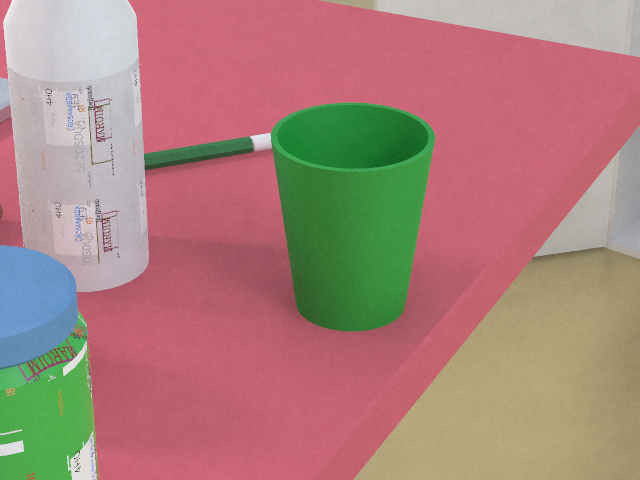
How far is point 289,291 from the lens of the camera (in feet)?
2.75

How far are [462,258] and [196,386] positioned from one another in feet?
0.58

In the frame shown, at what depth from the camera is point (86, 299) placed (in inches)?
32.68

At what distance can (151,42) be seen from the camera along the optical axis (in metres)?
1.13

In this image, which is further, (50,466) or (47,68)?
(47,68)

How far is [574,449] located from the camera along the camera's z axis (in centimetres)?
179.3

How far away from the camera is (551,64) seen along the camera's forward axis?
1099mm

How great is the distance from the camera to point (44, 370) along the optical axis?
21.92 inches

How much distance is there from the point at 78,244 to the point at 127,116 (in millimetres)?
69

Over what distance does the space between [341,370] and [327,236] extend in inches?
2.44

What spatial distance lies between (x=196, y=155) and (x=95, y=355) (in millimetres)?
208

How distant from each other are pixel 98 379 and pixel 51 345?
0.695 feet

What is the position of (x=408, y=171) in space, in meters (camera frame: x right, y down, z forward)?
(0.040, -0.031, 0.762)

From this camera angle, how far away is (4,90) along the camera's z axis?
102.9cm

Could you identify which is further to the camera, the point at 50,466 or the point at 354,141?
the point at 354,141

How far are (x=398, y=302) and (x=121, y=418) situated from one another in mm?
151

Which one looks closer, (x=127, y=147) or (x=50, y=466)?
(x=50, y=466)

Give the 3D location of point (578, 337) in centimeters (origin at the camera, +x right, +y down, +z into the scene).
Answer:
(30.6, 11.5, 199.3)

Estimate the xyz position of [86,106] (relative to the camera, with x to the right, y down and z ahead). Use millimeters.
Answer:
(-110, -63, 790)

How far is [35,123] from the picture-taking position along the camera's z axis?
0.80m

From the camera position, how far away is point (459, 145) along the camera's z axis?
98.9 cm
